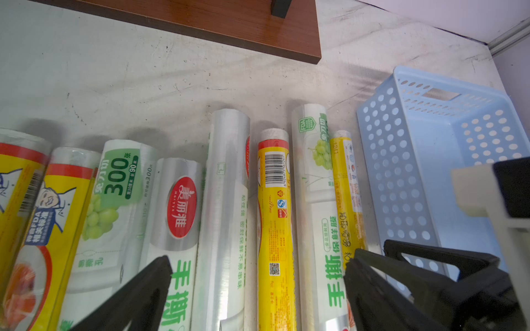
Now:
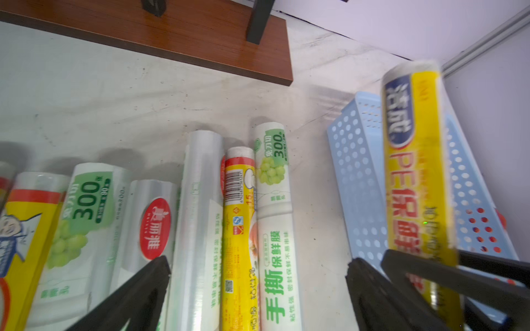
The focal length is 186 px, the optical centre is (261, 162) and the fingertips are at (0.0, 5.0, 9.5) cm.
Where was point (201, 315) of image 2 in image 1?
[228, 295]
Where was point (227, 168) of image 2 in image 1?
[262, 149]
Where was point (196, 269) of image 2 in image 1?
[222, 250]
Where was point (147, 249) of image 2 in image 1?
[174, 227]
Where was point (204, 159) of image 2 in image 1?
[229, 139]
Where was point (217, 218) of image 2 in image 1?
[243, 200]
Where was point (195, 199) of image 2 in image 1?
[221, 180]
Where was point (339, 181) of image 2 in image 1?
[370, 166]
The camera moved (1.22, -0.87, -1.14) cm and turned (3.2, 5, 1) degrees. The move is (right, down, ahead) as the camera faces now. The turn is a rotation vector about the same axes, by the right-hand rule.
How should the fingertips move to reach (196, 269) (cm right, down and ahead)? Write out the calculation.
In image 1: (222, 250)
Lens distortion: small
With the camera's turn undone = (222, 250) rotated by (-3.2, -5, -1) degrees = (205, 266)
Disparity in x = 205 - 196 = 9 px, too small to triangulate
Estimated depth ~ 17.7 cm
Right of the camera ~ -6.2 cm
Down from the camera ~ 9.5 cm
From the fingertips = (right, down, depth) - fingertips = (-6.2, 9.5, 17.7) - (0.0, 5.0, 9.5) = (-6.2, 4.5, 8.2) cm
Between the fingers? no
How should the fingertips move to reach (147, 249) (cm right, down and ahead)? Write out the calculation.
In image 1: (174, 227)
Lens distortion: small
With the camera's turn undone = (174, 227) rotated by (-3.2, -5, -1) degrees = (152, 244)
Disparity in x = 152 - 147 = 5 px, too small to triangulate
Estimated depth ~ 16.5 cm
Right of the camera ~ -10.1 cm
Down from the camera ~ 7.2 cm
From the fingertips = (right, down, depth) - fingertips = (-10.1, 7.2, 16.5) - (0.0, 5.0, 9.5) = (-10.1, 2.2, 7.0) cm
Between the fingers? no
